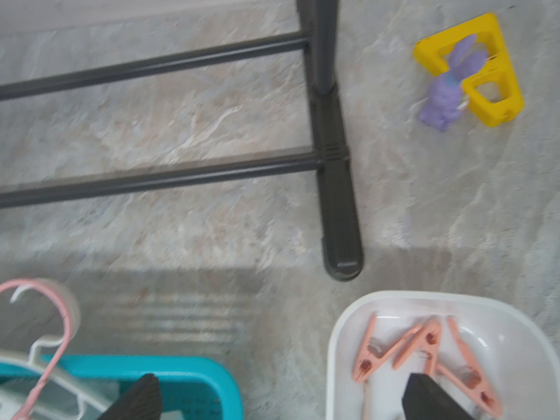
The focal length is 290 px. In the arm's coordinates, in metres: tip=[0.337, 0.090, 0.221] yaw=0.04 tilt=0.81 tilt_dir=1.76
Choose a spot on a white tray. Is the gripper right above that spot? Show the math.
White tray: pixel (513, 350)
Where the gripper would land: (314, 347)
Offset right in the picture ~ 0.165 m
Offset up in the picture ~ 0.002 m
Picture right, in the arm's axes = (cos(yaw), sin(yaw)) = (cos(0.04), sin(0.04)) = (0.999, 0.040)
Picture up, in the arm's axes = (-sin(yaw), cos(yaw)) = (-0.040, 0.999)
Move = offset right * picture right + offset up * picture up = 0.165 * (0.999, 0.040) + 0.002 * (-0.040, 0.999) = (0.165, 0.009) m
Goal = tip + move = (0.337, 0.090) + (0.165, 0.009) = (0.502, 0.099) m
Distance to move = sqrt(0.165**2 + 0.009**2) = 0.165 m
Lined up (within 0.02 m)? 0.165 >= 0.02, so no
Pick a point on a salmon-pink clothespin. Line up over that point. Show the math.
Salmon-pink clothespin: pixel (424, 341)
Where the gripper would land: (314, 347)
Offset right in the picture ~ 0.101 m
Offset up in the picture ~ 0.008 m
Picture right, in the arm's axes = (cos(yaw), sin(yaw)) = (cos(0.04), sin(0.04)) = (0.999, 0.040)
Picture up, in the arm's axes = (-sin(yaw), cos(yaw)) = (-0.040, 0.999)
Move = offset right * picture right + offset up * picture up = 0.101 * (0.999, 0.040) + 0.008 * (-0.040, 0.999) = (0.101, 0.012) m
Goal = tip + move = (0.337, 0.090) + (0.101, 0.012) = (0.438, 0.102) m
Distance to move = sqrt(0.101**2 + 0.012**2) = 0.102 m
Lined up already (within 0.02 m)? 0.102 >= 0.02, so no
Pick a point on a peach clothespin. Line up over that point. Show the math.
Peach clothespin: pixel (367, 362)
Where the gripper would land: (314, 347)
Offset right in the picture ~ 0.050 m
Offset up in the picture ~ -0.011 m
Picture right, in the arm's axes = (cos(yaw), sin(yaw)) = (cos(0.04), sin(0.04)) = (0.999, 0.040)
Picture up, in the arm's axes = (-sin(yaw), cos(yaw)) = (-0.040, 0.999)
Move = offset right * picture right + offset up * picture up = 0.050 * (0.999, 0.040) + (-0.011) * (-0.040, 0.999) = (0.050, -0.009) m
Goal = tip + move = (0.337, 0.090) + (0.050, -0.009) = (0.387, 0.081) m
Distance to move = sqrt(0.050**2 + (-0.009)**2) = 0.051 m
Lined up already (within 0.02 m)? 0.051 >= 0.02, so no
